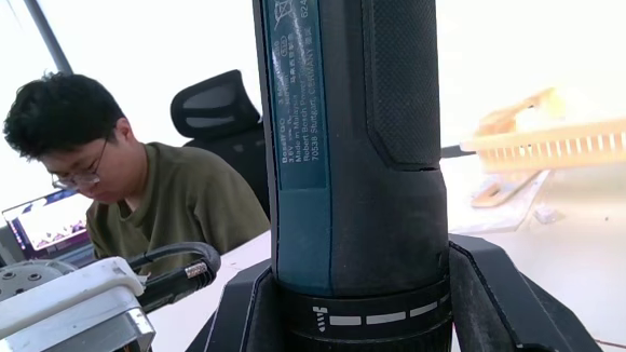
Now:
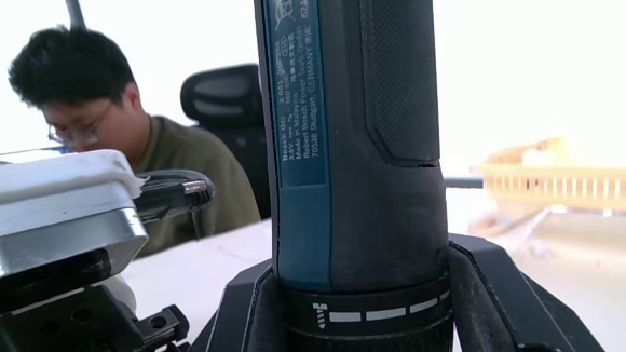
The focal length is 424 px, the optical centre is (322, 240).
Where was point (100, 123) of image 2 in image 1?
[99, 163]
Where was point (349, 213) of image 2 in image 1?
moved
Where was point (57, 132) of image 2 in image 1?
[60, 179]
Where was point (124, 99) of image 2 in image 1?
[117, 135]
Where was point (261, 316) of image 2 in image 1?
on the gripper
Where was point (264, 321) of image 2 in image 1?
on the gripper
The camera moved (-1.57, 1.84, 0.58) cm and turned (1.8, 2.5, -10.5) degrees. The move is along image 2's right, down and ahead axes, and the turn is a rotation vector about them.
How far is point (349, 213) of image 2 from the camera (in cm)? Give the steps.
Match in image 1: it moved, so can't triangulate
Depth by eye ~ 7.7 cm
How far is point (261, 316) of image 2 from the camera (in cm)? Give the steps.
Match in image 1: it moves with the camera, so can't triangulate
Depth by eye ~ 7.8 cm
